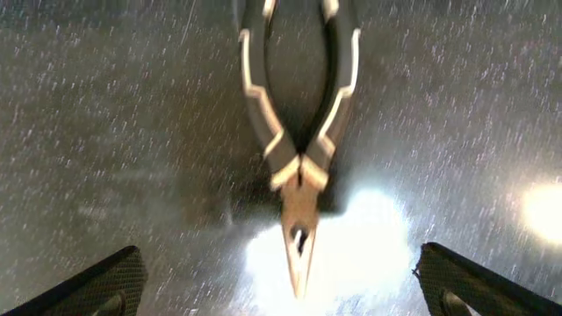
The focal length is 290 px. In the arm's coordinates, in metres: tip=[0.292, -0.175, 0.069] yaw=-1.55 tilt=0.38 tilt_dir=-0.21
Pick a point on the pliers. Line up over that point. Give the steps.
Pliers: pixel (299, 169)
Where the gripper would land: (273, 214)
Offset right in the picture: about 0.013 m
Offset up in the picture: about 0.027 m
Picture right, in the arm's axes = (cos(yaw), sin(yaw)) = (cos(-1.55), sin(-1.55)) = (0.021, -1.000)
Picture up, in the arm's axes = (-sin(yaw), cos(yaw)) = (1.000, 0.021)
Move = offset right * picture right + offset up * picture up = 0.013 * (0.021, -1.000) + 0.027 * (1.000, 0.021) = (0.027, -0.012) m
Target = tip + move = (0.292, -0.175) + (0.027, -0.012) = (0.319, -0.187) m
Length of the move = sqrt(0.027^2 + (-0.012)^2) = 0.030 m
Already lined up (within 0.02 m)? 0.030 >= 0.02, so no
